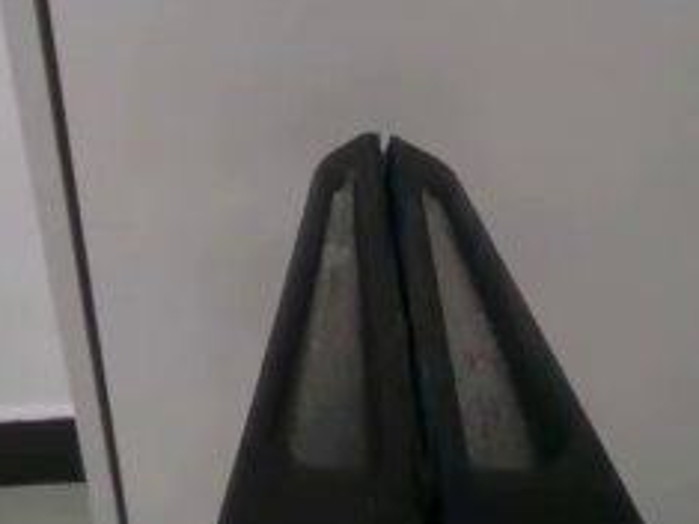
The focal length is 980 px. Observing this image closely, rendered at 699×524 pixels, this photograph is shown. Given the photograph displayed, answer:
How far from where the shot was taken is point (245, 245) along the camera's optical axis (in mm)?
252

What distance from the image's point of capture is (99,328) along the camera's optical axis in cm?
26.1

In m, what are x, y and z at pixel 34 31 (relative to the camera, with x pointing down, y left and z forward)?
(-0.049, 0.068, 0.202)

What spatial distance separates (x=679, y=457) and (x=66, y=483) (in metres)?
0.46

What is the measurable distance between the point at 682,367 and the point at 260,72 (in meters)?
0.17

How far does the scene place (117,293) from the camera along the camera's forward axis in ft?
0.84

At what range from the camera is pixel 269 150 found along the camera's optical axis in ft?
0.77

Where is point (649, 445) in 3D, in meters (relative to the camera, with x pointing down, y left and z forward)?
(0.061, -0.101, 0.335)

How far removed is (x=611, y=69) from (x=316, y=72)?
0.235ft

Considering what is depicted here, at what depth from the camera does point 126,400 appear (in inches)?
11.08

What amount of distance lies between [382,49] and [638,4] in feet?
0.20

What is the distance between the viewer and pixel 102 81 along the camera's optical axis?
0.21 m

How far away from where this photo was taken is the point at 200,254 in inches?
9.91

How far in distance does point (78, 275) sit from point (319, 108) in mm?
76

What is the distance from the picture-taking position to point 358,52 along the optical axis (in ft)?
0.73

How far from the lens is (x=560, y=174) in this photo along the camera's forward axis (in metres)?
0.25

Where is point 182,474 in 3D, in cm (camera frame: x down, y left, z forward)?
(6.7, 5.3, 30.9)

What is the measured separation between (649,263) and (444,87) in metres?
0.09
